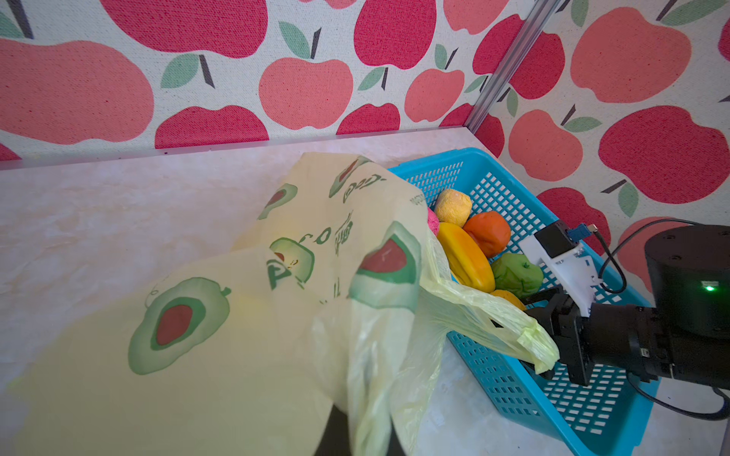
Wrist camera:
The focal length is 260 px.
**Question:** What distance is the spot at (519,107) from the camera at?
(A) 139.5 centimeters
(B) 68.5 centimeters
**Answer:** B

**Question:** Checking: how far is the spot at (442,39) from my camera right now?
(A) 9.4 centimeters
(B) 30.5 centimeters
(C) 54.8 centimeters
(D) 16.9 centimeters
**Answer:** C

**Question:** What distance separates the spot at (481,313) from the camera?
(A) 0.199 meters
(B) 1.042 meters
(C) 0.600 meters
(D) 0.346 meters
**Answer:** A

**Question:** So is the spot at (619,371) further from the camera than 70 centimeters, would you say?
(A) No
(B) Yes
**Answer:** A

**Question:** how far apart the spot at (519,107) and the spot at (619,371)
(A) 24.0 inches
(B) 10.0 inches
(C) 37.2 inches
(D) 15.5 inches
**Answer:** A

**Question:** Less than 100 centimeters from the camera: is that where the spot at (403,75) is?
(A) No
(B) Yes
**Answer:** B

